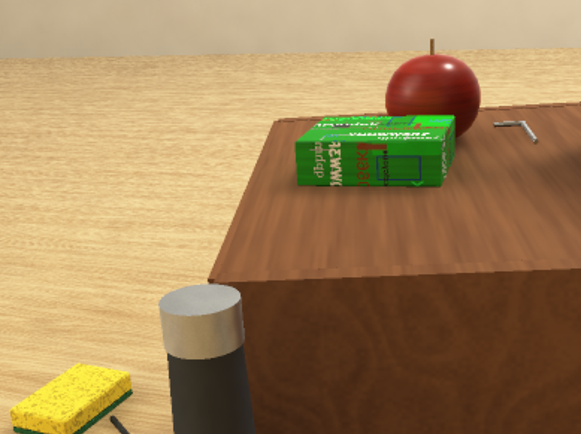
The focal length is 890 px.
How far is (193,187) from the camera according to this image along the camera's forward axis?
5.429ft

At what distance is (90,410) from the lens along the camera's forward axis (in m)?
0.830

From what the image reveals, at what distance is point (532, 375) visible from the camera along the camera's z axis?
1.258 ft

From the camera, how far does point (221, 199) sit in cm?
156.4

